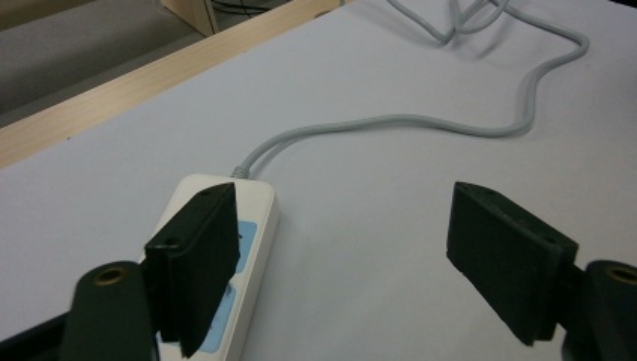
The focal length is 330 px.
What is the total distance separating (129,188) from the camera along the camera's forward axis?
266mm

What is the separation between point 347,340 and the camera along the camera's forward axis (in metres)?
0.192

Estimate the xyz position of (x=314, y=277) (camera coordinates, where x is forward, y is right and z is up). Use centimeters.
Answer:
(21.6, -0.3, -6.4)

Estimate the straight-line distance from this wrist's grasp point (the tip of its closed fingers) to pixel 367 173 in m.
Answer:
0.157

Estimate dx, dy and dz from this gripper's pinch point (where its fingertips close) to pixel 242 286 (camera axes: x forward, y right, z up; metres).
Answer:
(0.070, -0.052, -0.052)

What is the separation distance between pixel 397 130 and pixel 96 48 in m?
1.893

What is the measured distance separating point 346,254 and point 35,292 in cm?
20.9

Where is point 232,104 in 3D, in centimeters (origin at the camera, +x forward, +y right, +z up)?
(32.6, -8.7, 7.6)

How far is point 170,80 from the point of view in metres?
0.392

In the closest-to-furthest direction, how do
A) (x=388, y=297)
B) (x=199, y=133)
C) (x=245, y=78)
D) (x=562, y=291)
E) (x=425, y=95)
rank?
1. (x=562, y=291)
2. (x=388, y=297)
3. (x=199, y=133)
4. (x=425, y=95)
5. (x=245, y=78)

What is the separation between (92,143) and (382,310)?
28.9cm

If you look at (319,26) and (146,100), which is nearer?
(146,100)

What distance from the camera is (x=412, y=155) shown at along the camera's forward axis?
0.278m

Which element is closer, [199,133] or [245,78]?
[199,133]

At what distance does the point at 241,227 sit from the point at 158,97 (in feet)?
0.694

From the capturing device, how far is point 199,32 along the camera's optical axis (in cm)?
171.0

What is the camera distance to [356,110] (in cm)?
31.6

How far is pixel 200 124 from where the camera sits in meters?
0.310

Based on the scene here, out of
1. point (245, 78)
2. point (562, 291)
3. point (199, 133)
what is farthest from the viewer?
point (245, 78)

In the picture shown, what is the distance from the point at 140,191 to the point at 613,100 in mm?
446

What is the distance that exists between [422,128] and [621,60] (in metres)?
0.255

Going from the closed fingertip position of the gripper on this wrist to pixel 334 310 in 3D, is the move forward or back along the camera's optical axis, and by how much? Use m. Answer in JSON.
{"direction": "forward", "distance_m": 0.089}

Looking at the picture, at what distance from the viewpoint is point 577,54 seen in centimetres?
36.0

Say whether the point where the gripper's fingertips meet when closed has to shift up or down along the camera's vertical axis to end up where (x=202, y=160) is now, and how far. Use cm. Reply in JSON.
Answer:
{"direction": "up", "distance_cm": 2.5}

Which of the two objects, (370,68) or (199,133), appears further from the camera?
(370,68)

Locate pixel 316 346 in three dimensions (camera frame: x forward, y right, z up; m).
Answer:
(0.191, -0.001, -0.097)

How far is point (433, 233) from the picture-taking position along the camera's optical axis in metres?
0.233
